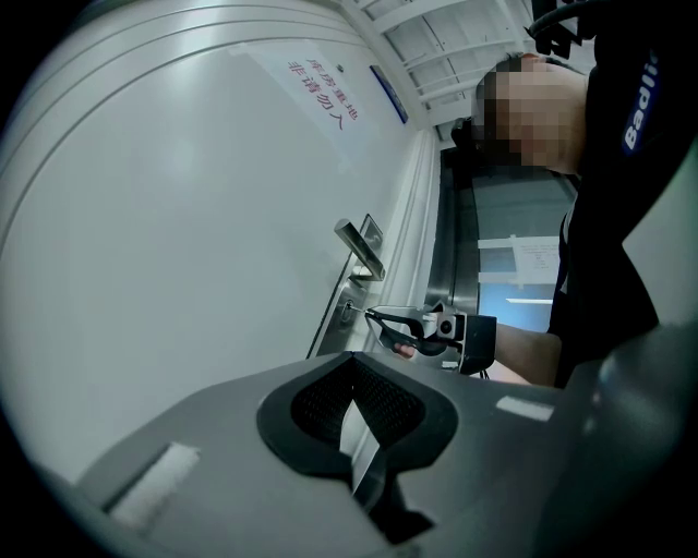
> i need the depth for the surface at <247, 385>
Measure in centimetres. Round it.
The estimated depth of the surface at <247, 385> from the camera is 6 cm.
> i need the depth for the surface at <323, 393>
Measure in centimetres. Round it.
The estimated depth of the surface at <323, 393> from the camera is 8 cm.
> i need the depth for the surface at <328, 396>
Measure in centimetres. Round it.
The estimated depth of the surface at <328, 396> from the camera is 8 cm.
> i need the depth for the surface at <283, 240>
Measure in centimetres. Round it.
The estimated depth of the surface at <283, 240> from the camera is 20 cm.
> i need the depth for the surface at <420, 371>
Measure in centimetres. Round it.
The estimated depth of the surface at <420, 371> from the camera is 8 cm.
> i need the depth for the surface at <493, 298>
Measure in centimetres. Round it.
The estimated depth of the surface at <493, 298> from the camera is 53 cm.
